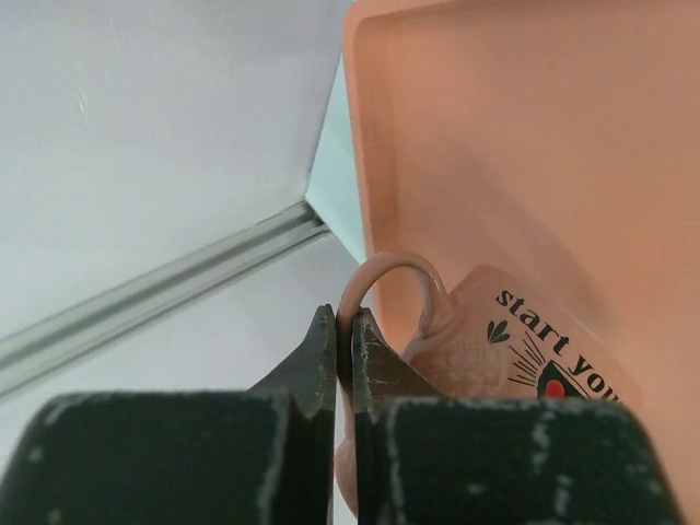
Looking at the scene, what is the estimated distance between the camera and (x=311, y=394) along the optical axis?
7.7 centimetres

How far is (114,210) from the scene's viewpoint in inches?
10.11

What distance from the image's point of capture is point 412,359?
148 mm

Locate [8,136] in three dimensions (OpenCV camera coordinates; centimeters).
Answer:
(-14.8, -5.5, 18.1)

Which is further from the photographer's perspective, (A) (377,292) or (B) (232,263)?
(B) (232,263)

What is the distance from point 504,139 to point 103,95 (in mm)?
179

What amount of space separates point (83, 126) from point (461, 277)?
0.201 metres

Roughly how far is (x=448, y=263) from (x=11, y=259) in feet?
0.796

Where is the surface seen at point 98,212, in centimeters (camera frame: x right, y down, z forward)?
(-15.0, -3.1, 25.0)

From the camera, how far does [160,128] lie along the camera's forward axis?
229 millimetres

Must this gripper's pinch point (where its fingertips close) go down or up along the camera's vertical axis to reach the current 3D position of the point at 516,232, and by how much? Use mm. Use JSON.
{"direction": "up", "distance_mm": 33}

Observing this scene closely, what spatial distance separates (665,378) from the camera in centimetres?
16.6

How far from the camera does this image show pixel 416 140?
8.22 inches

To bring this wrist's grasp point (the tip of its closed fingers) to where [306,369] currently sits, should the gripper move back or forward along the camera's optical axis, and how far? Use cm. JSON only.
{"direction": "back", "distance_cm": 5.8}

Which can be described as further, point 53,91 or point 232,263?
point 232,263

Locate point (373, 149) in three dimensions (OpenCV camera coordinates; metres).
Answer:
(0.010, -0.059, 0.216)

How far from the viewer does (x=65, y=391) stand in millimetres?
305

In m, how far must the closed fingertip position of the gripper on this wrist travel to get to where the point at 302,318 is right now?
0.239

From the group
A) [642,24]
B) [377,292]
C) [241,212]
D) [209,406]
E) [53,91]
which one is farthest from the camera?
[241,212]

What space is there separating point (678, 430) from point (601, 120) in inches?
5.08

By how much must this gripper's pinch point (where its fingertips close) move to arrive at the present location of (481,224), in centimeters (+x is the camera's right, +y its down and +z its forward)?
(6.2, -3.7, 5.3)

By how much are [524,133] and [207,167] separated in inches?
7.84

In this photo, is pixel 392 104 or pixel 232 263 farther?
pixel 232 263

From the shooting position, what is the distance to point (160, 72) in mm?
202

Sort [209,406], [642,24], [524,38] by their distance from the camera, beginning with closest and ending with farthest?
[209,406], [642,24], [524,38]

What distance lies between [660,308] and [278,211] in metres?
0.304

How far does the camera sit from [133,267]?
0.317 m
